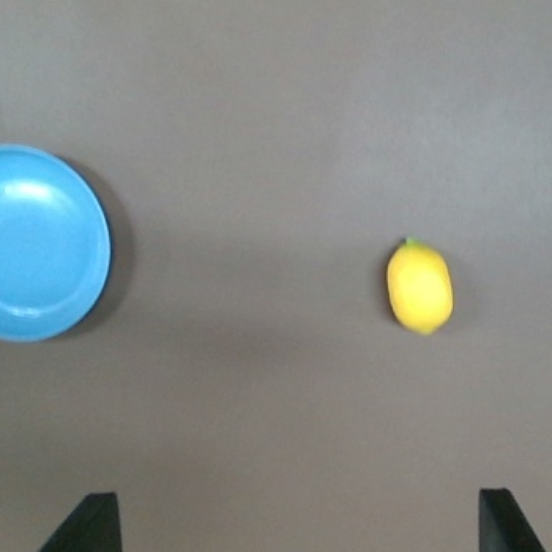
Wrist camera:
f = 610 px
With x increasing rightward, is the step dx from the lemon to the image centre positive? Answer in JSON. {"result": "no"}
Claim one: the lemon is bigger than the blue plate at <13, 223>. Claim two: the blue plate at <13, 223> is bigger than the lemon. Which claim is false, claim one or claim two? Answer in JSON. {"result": "claim one"}
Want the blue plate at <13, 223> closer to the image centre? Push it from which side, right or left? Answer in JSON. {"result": "left"}
